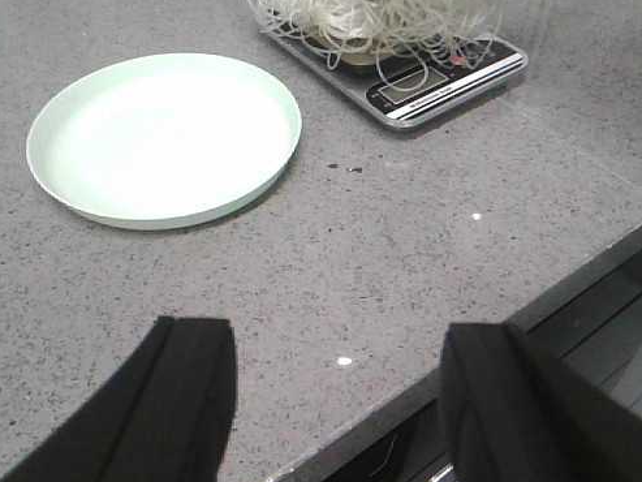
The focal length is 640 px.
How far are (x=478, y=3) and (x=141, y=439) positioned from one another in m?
0.480

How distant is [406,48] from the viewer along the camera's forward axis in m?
0.485

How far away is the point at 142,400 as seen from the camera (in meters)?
0.090

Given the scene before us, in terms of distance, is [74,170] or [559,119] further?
[559,119]

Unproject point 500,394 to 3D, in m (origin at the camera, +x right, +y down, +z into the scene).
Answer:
(0.026, 0.022, 0.094)

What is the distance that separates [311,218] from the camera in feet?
1.345

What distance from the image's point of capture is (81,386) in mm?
332

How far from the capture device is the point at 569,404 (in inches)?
3.28

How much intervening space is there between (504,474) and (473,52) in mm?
472

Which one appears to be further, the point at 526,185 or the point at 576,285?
the point at 526,185

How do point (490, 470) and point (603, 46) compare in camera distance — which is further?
point (603, 46)

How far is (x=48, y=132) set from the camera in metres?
0.449

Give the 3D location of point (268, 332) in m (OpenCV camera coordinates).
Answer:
(-0.028, 0.050, 0.352)

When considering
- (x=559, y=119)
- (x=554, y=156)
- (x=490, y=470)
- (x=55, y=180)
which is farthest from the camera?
(x=559, y=119)

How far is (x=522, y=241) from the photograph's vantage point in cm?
39.6

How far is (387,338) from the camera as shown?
0.349 m

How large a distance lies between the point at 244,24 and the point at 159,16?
80mm

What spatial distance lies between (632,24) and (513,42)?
11.9 centimetres

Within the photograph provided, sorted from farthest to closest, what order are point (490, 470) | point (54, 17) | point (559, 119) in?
1. point (54, 17)
2. point (559, 119)
3. point (490, 470)

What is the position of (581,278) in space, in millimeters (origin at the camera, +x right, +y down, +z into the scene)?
(162, 23, 395)

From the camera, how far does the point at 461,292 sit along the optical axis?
37.0 centimetres

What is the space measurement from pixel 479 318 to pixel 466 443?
27.0 centimetres

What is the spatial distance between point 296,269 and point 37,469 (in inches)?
12.07
